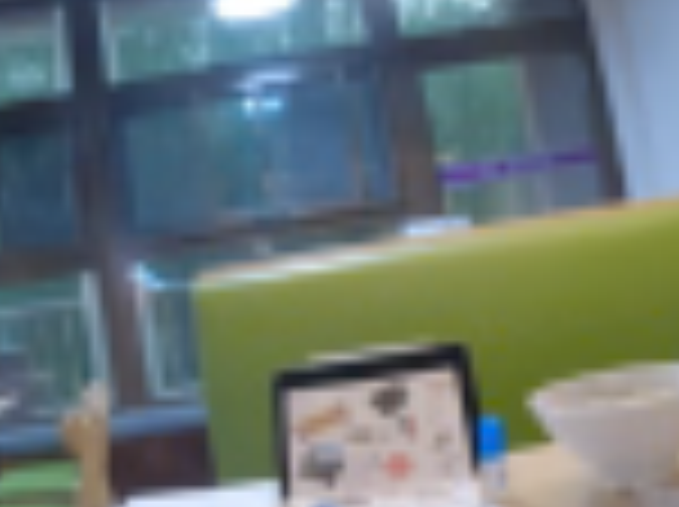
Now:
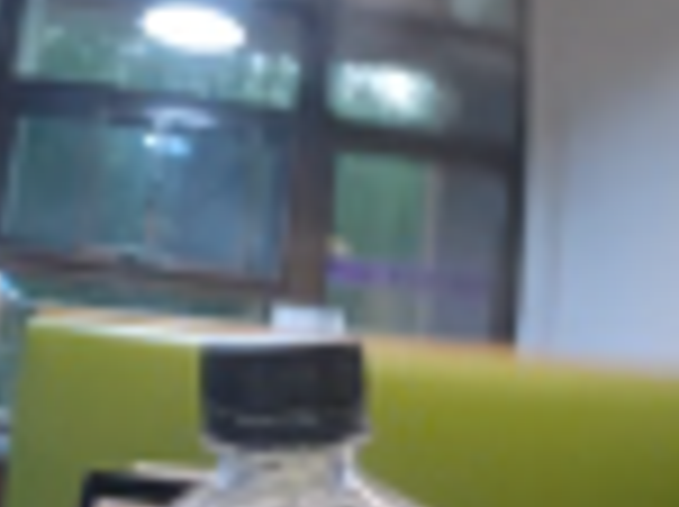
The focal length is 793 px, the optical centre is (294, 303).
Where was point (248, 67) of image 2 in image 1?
[325, 11]
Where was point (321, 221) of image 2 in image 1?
[423, 137]
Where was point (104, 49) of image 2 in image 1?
[180, 37]
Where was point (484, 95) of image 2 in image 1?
out of view
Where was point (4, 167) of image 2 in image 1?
[123, 168]
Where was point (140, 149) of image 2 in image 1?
[241, 116]
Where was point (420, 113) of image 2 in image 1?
[485, 11]
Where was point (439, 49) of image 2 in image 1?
out of view
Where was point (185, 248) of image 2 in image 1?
[307, 194]
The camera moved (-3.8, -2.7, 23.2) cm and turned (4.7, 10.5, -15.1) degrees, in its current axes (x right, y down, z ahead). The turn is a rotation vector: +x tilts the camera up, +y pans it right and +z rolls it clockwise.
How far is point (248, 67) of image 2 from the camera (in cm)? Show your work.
In image 1: (325, 11)
Lens distortion: too large to triangulate
Depth: about 323.6 cm
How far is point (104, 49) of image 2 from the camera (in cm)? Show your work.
In image 1: (180, 37)
Lens distortion: too large to triangulate
Depth: about 311.8 cm
